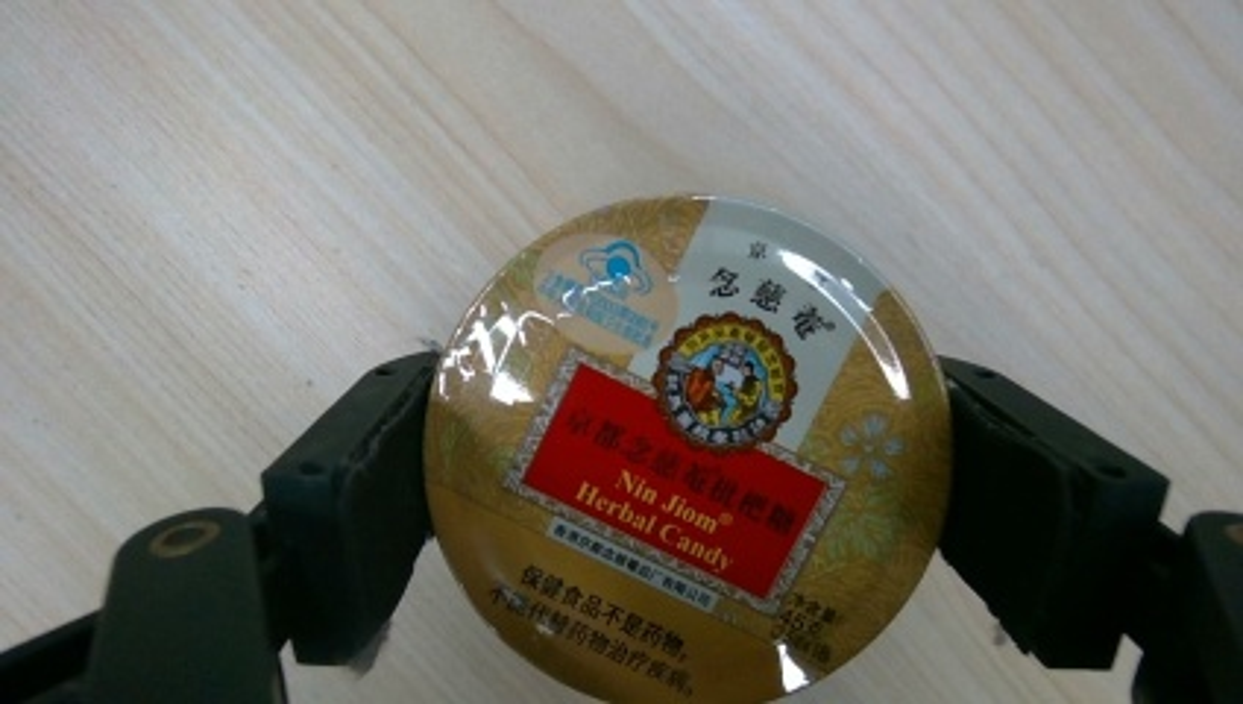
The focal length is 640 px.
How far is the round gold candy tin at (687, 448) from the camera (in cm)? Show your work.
True span ~ 6.0 cm
Edges: (426, 448), (948, 448)
Span in pixels = 948 - 426 = 522 px
Distance from the camera = focal length * true span / span in pixels = 640 * 6.0 / 522 = 7.4 cm
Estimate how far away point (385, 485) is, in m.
0.071
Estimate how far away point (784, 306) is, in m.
0.070
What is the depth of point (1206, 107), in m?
0.139
